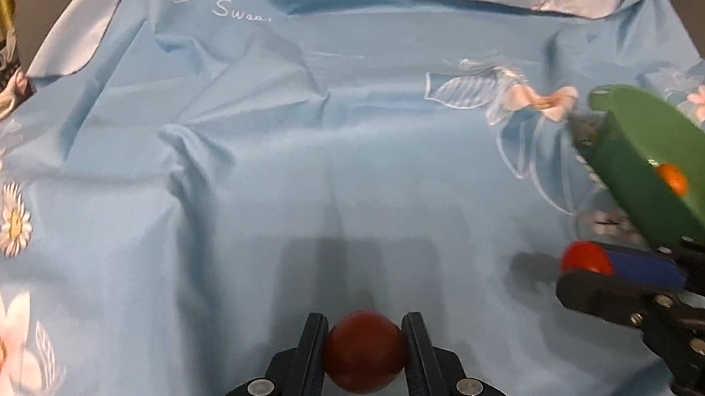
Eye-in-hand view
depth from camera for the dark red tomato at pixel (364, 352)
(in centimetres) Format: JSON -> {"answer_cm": 10.1}
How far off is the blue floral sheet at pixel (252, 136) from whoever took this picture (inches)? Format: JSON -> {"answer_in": 9.1}
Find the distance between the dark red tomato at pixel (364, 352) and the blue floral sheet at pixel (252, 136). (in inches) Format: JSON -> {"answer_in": 7.4}
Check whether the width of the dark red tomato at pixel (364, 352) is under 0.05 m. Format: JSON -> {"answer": true}
